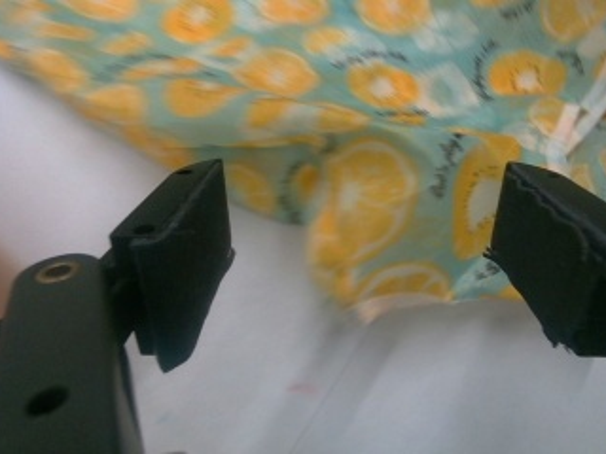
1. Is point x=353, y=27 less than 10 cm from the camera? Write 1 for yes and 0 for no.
0
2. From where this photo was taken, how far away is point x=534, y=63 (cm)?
24.9 cm.
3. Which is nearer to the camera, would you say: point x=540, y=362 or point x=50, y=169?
Point x=540, y=362.
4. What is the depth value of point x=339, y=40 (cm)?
26.7 cm.
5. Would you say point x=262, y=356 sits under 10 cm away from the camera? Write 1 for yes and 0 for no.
0
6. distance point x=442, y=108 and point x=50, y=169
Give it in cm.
22.3 cm.
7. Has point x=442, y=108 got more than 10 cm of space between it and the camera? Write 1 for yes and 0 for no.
1
